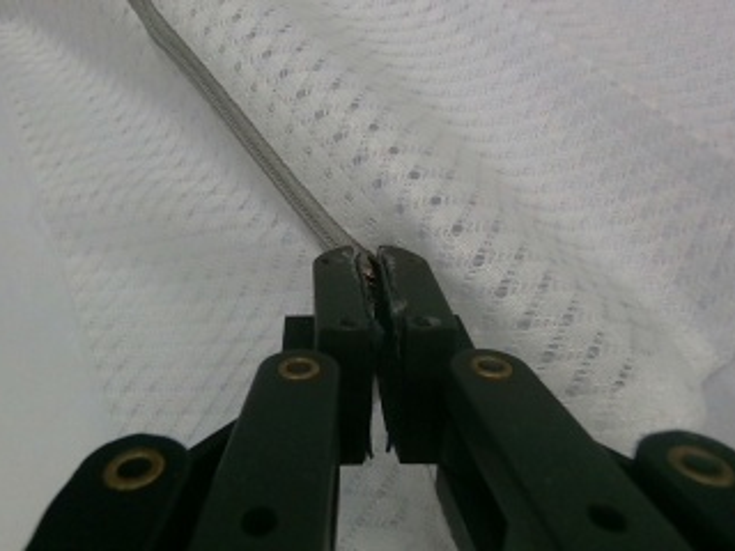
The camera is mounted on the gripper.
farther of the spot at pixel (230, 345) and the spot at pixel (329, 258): spot at pixel (230, 345)
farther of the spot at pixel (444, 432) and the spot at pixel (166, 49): spot at pixel (166, 49)
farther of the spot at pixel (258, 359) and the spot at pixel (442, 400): spot at pixel (258, 359)
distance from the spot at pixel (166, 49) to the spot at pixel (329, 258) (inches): 4
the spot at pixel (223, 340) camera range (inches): 5
